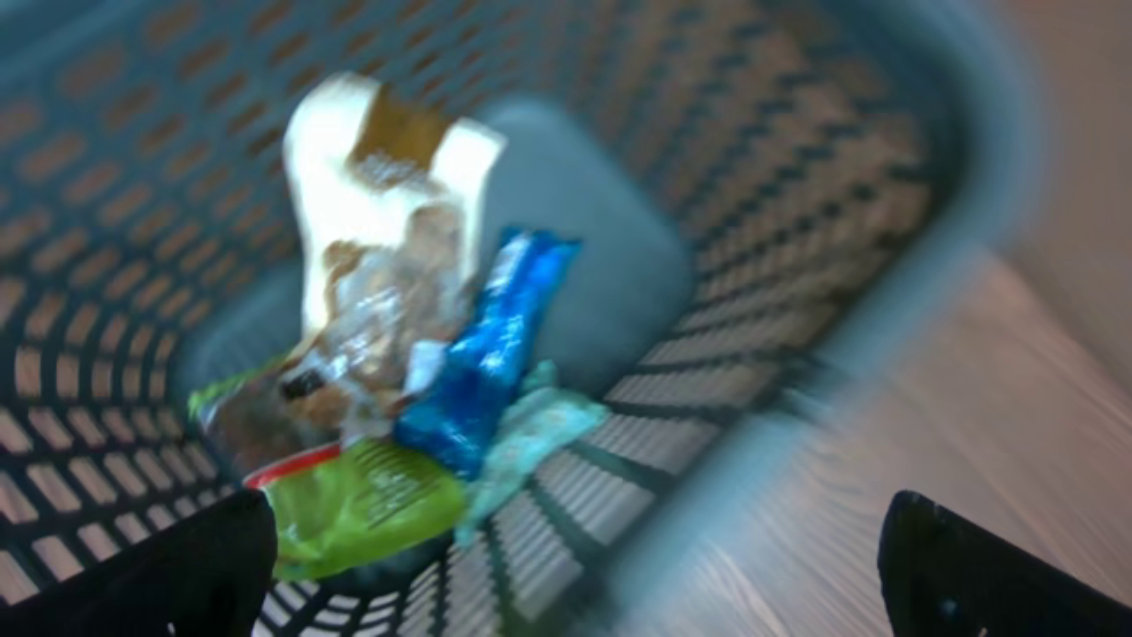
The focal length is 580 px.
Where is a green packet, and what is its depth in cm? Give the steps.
Pixel: (363, 498)
Edges: (340, 445), (378, 560)
Apparent size = √((378 − 340)² + (560 − 445)²) = 121 px
Actual size ≈ 7.2 cm
Depth = focal length × actual size ÷ apparent size = 580 × 7.2 ÷ 121 = 34.5 cm
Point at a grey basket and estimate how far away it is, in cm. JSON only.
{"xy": [775, 147], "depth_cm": 32.9}
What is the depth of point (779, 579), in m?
0.446
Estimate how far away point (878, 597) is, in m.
0.088
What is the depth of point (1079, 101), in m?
0.427
